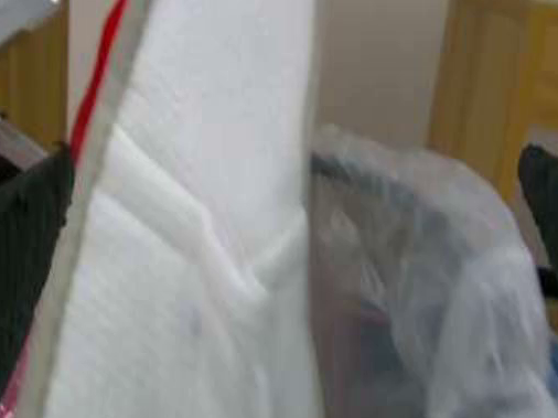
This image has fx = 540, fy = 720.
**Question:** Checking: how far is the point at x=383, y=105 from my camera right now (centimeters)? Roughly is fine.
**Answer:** 117

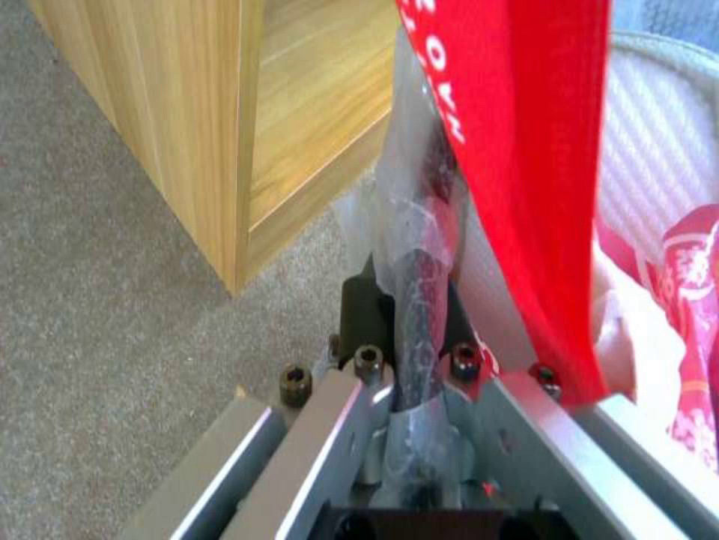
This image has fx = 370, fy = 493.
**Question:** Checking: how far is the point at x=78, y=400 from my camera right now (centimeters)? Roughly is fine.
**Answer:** 33

